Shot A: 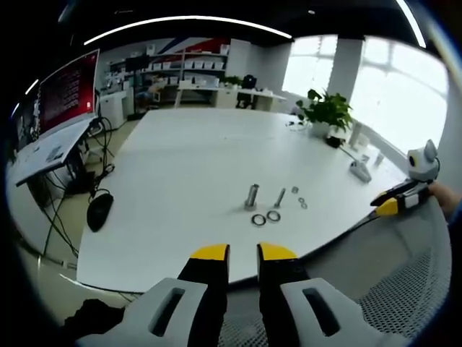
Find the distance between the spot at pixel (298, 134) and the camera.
~91.1 cm.
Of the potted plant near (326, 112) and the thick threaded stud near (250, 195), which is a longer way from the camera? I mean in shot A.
The potted plant.
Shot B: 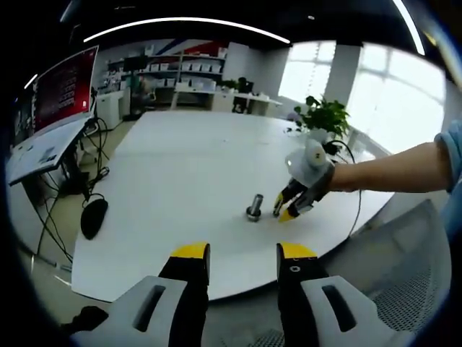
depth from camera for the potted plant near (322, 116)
~86.1 cm.
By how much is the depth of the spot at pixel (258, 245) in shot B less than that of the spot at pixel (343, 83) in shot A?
182.7 cm.
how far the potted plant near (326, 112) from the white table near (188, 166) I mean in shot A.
~92.0 cm.
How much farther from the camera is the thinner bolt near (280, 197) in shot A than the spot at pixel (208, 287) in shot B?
15.8 cm.
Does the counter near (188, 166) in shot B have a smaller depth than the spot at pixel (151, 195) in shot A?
No.
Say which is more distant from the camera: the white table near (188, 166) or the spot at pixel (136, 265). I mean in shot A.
The white table near (188, 166).
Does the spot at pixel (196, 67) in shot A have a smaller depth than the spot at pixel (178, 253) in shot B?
No.
